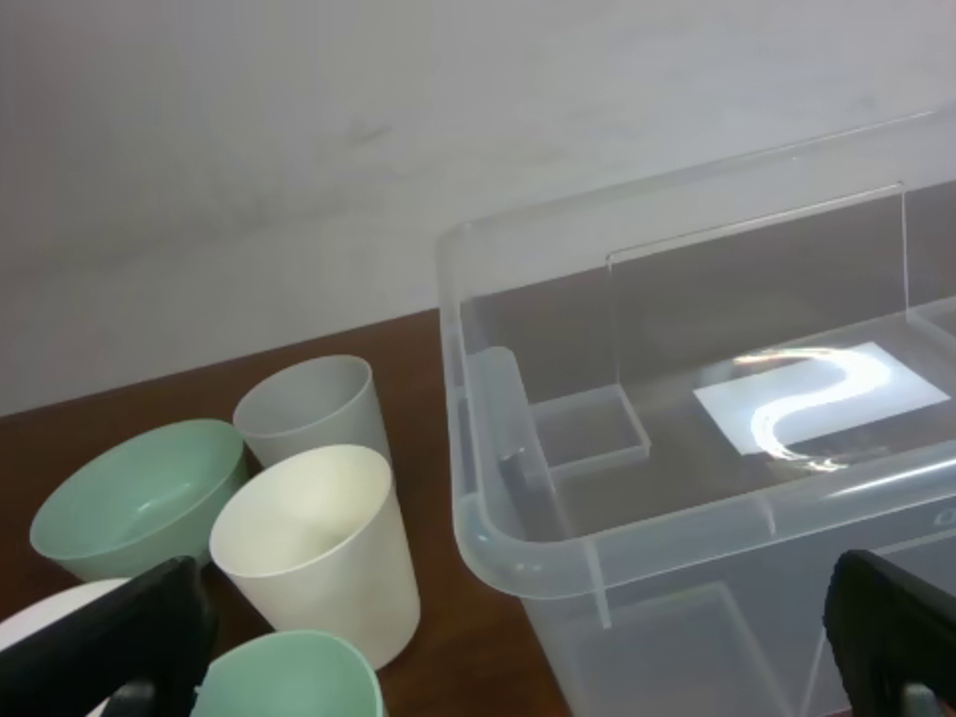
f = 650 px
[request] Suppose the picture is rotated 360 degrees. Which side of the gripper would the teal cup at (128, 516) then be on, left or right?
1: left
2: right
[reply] 1
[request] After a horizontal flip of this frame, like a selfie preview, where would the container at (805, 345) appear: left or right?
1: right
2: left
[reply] 2
